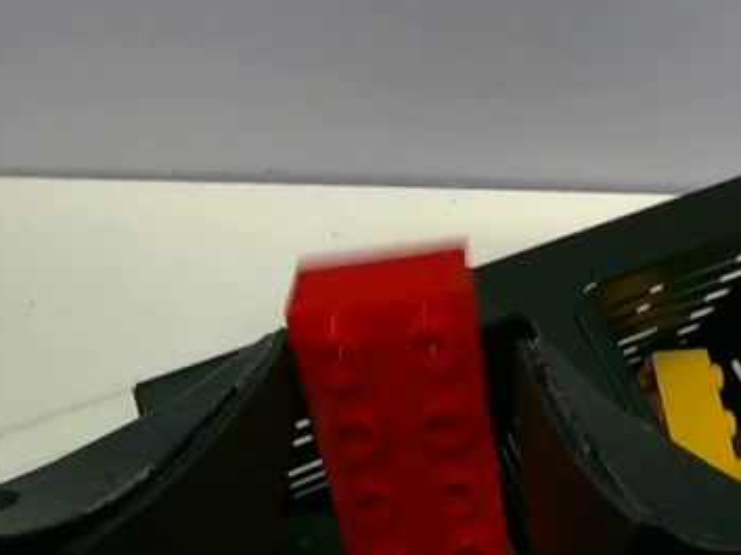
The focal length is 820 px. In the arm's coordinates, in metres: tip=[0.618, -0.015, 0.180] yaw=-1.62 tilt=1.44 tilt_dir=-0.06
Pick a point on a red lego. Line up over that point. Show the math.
Red lego: pixel (386, 331)
Spot straight below the gripper: (404, 351)
Error right in the image ≈ -0.004 m
Error up in the image ≈ -0.004 m
Image right, in the arm's axes = (cos(yaw), sin(yaw)) = (cos(-1.62), sin(-1.62)) = (-0.049, -0.999)
Image up, in the arm's axes = (-sin(yaw), cos(yaw)) = (0.999, -0.049)
Move = error right * image right + error up * image up = -0.004 * (-0.049, -0.999) + (-0.004) * (0.999, -0.049) = (-0.004, 0.004) m
Goal = tip + move = (0.618, -0.015) + (-0.004, 0.004) = (0.614, -0.011) m
Distance to move = sqrt((-0.004)^2 + 0.004^2) = 0.006 m
Lined up before moving (within 0.02 m)? 0.006 < 0.02, so yes
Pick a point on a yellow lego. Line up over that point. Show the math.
Yellow lego: pixel (679, 380)
Spot straight below the gripper: (404, 351)
Error right in the image ≈ 0.089 m
Error up in the image ≈ 0.041 m (as if seen from straight overhead; perspective puts the point's pixel below the landing spot)
Image right, in the arm's axes = (cos(yaw), sin(yaw)) = (cos(-1.62), sin(-1.62)) = (-0.049, -0.999)
Image up, in the arm's axes = (-sin(yaw), cos(yaw)) = (0.999, -0.049)
Move = error right * image right + error up * image up = 0.089 * (-0.049, -0.999) + 0.041 * (0.999, -0.049) = (0.037, -0.091) m
Goal = tip + move = (0.618, -0.015) + (0.037, -0.091) = (0.655, -0.106) m
Distance to move = sqrt(0.037^2 + (-0.091)^2) = 0.098 m
Lined up before moving (within 0.02 m)? 0.098 >= 0.02, so no
